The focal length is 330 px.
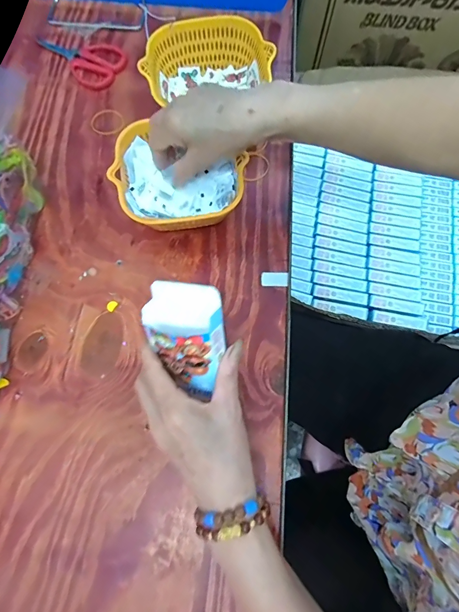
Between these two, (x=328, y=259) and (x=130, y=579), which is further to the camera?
(x=328, y=259)

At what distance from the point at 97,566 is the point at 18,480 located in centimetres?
11.7

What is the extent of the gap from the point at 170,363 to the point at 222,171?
0.229m

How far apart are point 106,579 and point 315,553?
244 millimetres

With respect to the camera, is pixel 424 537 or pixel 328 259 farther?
pixel 328 259

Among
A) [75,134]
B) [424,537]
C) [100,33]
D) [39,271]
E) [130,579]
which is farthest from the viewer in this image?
[100,33]

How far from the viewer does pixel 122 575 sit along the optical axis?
1.036 ft

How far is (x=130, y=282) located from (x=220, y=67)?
1.098 ft

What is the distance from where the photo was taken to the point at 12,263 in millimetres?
372

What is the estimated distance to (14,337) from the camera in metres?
0.376

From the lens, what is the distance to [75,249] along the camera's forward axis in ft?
1.336

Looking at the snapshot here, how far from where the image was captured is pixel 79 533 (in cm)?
32.4

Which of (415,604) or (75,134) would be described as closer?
(415,604)

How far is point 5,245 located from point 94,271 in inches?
3.62

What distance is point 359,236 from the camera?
23.18 inches

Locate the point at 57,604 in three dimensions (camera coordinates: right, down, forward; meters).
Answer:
(-0.160, 0.278, 0.309)

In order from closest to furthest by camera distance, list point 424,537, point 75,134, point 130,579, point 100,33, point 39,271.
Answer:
1. point 424,537
2. point 130,579
3. point 39,271
4. point 75,134
5. point 100,33

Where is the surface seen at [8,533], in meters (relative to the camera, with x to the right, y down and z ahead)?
(-0.218, 0.225, 0.327)

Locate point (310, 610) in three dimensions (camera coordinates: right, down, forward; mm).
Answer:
(62, 235, 255)

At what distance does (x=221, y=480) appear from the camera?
25.0 centimetres

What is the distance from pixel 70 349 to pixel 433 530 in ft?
1.219

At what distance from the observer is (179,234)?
1.347ft

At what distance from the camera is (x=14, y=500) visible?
334mm
